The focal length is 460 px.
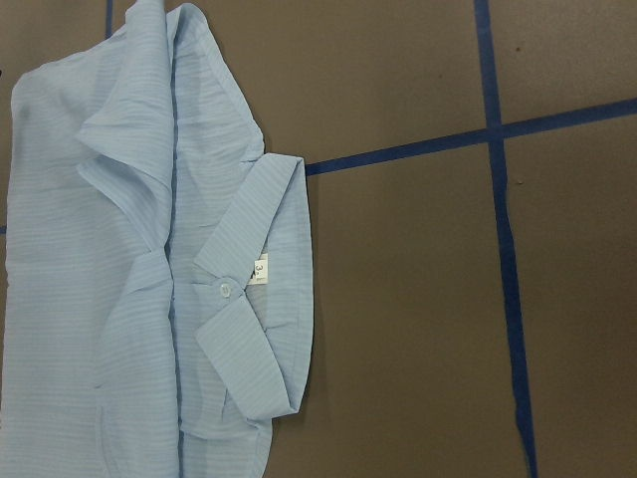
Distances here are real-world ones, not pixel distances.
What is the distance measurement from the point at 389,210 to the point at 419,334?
0.092 metres

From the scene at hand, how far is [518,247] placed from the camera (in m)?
0.302

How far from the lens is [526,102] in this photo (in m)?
0.313

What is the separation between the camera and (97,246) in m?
0.472

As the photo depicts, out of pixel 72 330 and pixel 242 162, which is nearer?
pixel 242 162

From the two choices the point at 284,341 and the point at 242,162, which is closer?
the point at 284,341

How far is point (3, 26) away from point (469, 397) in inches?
29.17

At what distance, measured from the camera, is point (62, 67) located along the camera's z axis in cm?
55.2

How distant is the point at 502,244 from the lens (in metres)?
0.306

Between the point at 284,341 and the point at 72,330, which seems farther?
the point at 72,330

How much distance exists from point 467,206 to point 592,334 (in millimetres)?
110

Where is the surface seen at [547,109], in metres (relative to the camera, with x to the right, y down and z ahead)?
(0.152, -0.086, 0.307)

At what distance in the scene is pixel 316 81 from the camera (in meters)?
0.388

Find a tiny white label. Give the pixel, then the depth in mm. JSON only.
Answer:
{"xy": [259, 268], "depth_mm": 383}

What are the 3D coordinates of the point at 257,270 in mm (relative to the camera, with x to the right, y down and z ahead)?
(-52, 27, 384)

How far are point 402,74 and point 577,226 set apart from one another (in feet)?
0.551

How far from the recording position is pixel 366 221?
1.148 feet

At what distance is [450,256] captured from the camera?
1.049 ft
